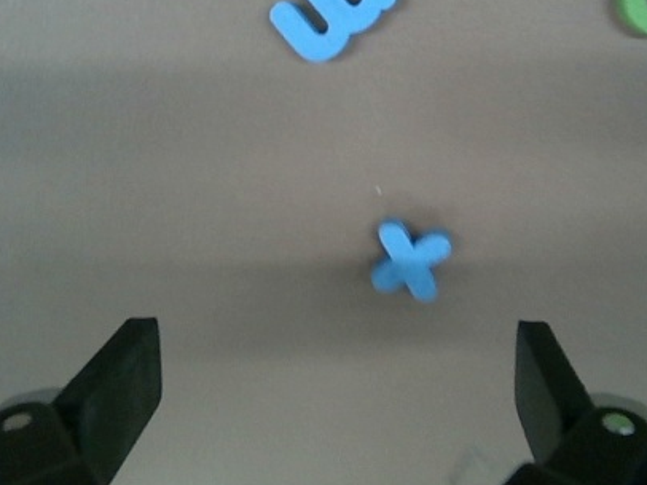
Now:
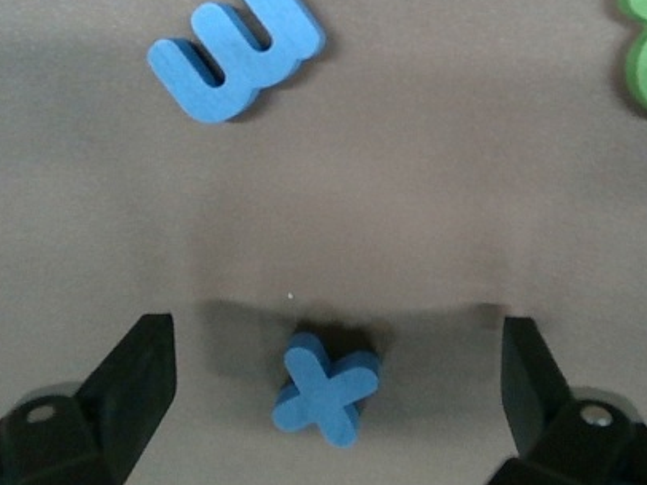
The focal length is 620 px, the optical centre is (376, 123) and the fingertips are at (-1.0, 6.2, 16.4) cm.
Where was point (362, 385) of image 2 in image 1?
[439, 251]
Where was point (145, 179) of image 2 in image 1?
[267, 109]
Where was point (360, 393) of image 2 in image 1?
[439, 256]
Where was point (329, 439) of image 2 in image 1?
[414, 292]
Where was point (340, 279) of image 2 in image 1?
[416, 175]
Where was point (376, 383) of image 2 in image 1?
[450, 250]
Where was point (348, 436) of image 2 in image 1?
[429, 288]
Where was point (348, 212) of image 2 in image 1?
[420, 124]
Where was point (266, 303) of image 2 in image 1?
[360, 197]
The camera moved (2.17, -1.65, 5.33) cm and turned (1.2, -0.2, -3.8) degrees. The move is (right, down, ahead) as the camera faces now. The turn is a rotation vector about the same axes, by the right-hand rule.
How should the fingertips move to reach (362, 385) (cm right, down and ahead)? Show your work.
Match in image 1: (439, 251)
Lens distortion: small
Without the rotation = (439, 251) rotated by (-1.2, 0.2, 3.8) degrees = (432, 269)
Parallax in y = 269 − 385 = -116 px
Pixels from centre = 269 − 123 = 146 px
Depth = (focal length × move down − pixels from centre × move ahead) ÷ parallax = (620 × (-1.65) − 146 × 5.33) ÷ (-116) = (-1023 − 778.18) ÷ (-116) = -1801.18 ÷ (-116) = 15.5 cm
Right of the camera = (x − centre x) × depth ÷ focal length = (362 − 376) × 15.5 ÷ 620 = -0.3 cm
Down from the camera = (y − centre y) × depth ÷ focal length = (385 − 123) × 15.5 ÷ 620 = 6.5 cm
Offset = (right, down, depth) − fingertips = (-0.3, 6.5, 15.5) − (-1.0, 6.2, 16.4) = (0.7, 0.3, -0.9) cm
Between the fingers? yes
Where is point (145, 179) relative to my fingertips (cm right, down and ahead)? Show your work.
Match in image 1: (267, 109)
Lens distortion: small
Without the rotation = (267, 109) rotated by (-1.2, 0.2, 3.8) degrees = (270, 115)
Parallax in x = 270 − 145 = 125 px
Pixels from centre = 270 − 376 = -106 px
Depth = (focal length × move right − pixels from centre × move ahead) ÷ parallax = (620 × 2.17 − (-106) × 5.33) ÷ 125 = (1345.4 − (-564.98)) ÷ 125 = 1910.38 ÷ 125 = 15.3 cm
Right of the camera = (x − centre x) × depth ÷ focal length = (145 − 376) × 15.3 ÷ 620 = -5.7 cm
Down from the camera = (y − centre y) × depth ÷ focal length = (179 − 123) × 15.3 ÷ 620 = 1.4 cm
Offset = (right, down, depth) − fingertips = (-5.7, 1.4, 15.3) − (-1.0, 6.2, 16.4) = (-4.7, -4.8, -1.1) cm
Between the fingers? no
